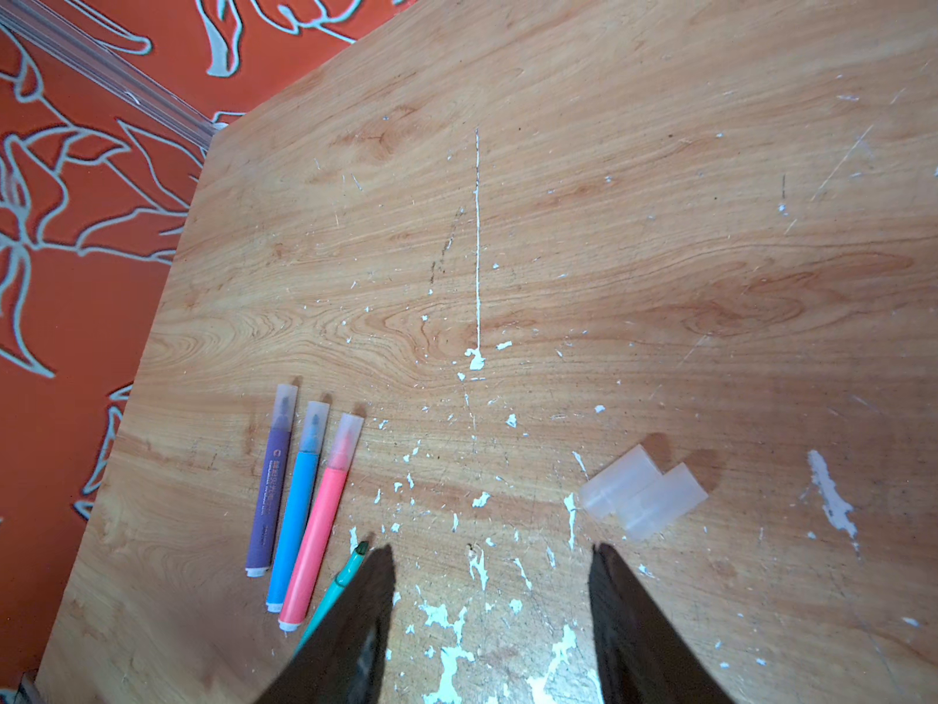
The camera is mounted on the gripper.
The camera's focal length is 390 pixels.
- what sideways move puts the gripper in line with the white paint flecks at pixel (448, 615)? Roughly is fine.
- left: 0.02 metres
- Tell me the along-axis distance from the gripper's tips to the white paint flecks at pixel (448, 615). Roughly is fine.
- about 0.07 metres
